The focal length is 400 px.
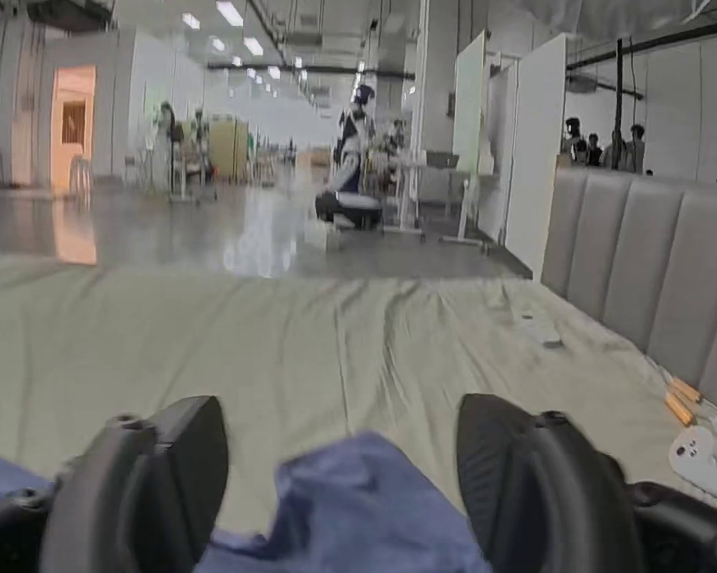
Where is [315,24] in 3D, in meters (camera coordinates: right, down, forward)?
(-0.849, -5.248, 6.719)

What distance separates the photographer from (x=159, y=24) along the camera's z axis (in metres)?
5.942

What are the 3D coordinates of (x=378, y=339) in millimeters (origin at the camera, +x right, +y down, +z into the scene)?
(37, 100, 740)

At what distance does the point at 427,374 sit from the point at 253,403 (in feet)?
0.913

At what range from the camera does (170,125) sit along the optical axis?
5511mm

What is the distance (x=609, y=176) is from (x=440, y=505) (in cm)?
80.1

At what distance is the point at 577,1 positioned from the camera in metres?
0.836

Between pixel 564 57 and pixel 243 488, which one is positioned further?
pixel 564 57

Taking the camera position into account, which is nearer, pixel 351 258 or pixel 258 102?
pixel 351 258

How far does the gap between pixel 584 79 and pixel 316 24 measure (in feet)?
20.399

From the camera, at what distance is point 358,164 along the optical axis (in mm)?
3940

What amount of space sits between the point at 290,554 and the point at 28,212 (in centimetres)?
554.3

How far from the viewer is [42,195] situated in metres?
4.781

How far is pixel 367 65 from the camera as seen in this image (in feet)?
22.125

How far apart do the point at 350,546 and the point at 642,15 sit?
1.356m

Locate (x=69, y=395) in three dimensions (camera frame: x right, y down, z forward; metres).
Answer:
(-0.400, 0.167, 0.449)

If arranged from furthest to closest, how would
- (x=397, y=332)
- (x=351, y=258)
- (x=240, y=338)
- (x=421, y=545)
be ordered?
(x=351, y=258) > (x=397, y=332) > (x=240, y=338) > (x=421, y=545)

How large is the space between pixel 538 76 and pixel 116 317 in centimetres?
310.7

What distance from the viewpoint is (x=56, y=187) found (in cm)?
539.5

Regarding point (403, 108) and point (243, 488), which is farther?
point (403, 108)

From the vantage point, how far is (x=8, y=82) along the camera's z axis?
14.711ft

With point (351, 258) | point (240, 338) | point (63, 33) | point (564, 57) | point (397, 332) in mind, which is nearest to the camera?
point (240, 338)

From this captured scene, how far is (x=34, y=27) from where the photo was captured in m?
4.513
